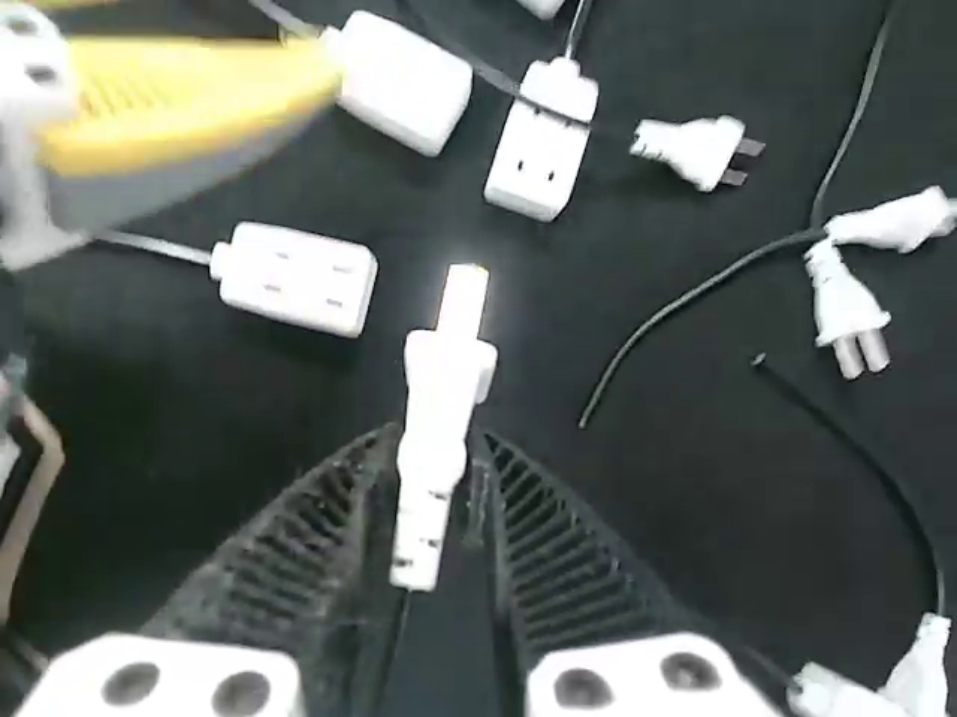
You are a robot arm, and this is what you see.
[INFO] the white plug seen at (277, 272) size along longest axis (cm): 6
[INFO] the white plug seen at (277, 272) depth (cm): 24
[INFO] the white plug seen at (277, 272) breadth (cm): 3
